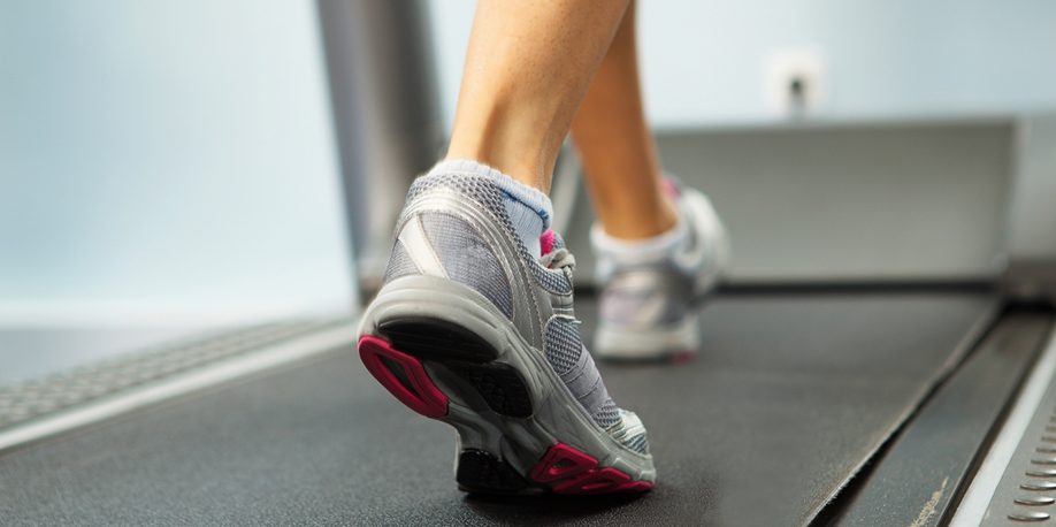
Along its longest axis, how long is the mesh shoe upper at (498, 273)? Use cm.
22.8cm
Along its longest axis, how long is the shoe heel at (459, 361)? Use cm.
10.3cm
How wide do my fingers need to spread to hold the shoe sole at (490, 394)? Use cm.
9.7cm
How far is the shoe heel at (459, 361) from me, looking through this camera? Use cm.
75.3cm
